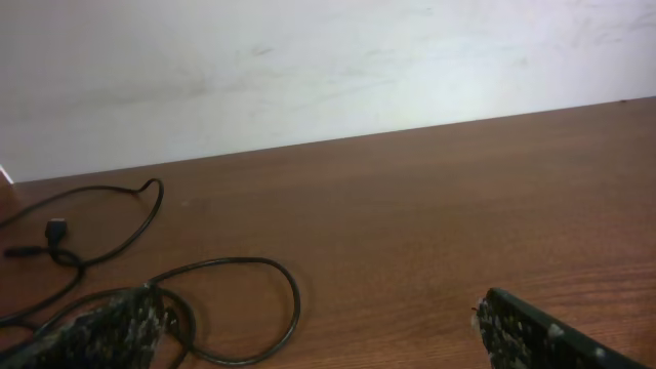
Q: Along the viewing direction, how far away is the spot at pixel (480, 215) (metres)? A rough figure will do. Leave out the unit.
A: 0.38
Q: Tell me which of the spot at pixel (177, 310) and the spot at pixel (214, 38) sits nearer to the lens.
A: spot at pixel (177, 310)
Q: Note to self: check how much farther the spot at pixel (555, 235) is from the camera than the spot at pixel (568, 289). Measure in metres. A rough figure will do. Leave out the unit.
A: 0.06
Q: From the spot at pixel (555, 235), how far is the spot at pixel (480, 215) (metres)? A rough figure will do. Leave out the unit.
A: 0.07
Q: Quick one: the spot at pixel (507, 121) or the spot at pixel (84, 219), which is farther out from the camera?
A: spot at pixel (507, 121)
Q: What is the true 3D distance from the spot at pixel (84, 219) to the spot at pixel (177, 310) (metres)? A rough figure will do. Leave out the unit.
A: 0.27
